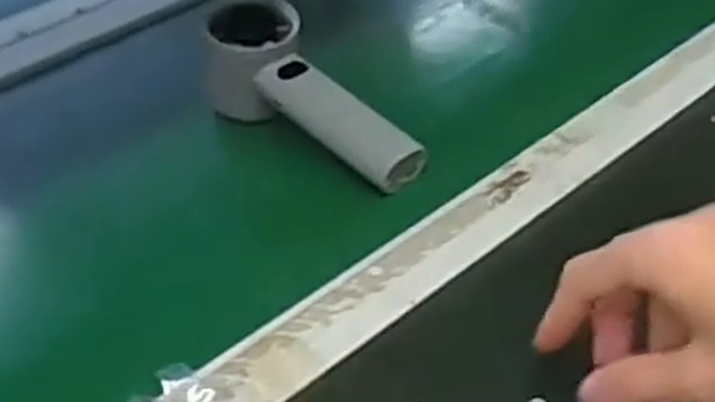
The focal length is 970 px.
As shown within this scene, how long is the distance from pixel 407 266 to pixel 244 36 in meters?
0.189

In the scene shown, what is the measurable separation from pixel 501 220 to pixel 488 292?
0.151 feet

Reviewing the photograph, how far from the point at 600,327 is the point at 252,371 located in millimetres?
148

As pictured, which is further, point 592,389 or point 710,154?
point 710,154

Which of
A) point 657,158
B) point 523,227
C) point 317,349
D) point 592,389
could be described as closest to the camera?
point 592,389

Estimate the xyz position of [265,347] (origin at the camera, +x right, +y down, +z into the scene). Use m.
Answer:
(-0.041, 0.064, 0.428)

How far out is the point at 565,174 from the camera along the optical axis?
514mm

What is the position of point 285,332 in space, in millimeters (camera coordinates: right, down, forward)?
(-32, 59, 435)

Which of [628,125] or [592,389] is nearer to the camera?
[592,389]

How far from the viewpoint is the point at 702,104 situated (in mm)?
562

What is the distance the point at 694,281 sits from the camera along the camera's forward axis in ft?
1.091

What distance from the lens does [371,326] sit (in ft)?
1.430

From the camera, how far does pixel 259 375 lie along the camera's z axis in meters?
0.414

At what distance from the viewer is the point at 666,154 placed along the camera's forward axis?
21.15 inches

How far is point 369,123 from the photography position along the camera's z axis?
20.50 inches

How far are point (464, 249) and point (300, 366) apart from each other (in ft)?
0.351

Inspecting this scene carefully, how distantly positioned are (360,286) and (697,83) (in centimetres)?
25.1

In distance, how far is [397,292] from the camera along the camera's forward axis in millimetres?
452

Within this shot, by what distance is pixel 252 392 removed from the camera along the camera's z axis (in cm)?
40.7

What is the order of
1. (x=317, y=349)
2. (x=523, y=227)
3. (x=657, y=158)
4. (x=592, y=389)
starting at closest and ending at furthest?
(x=592, y=389) → (x=317, y=349) → (x=523, y=227) → (x=657, y=158)

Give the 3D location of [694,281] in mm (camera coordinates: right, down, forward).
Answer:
(113, 27, 332)

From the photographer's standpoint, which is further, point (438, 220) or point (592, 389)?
point (438, 220)

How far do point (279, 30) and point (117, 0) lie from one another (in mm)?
221
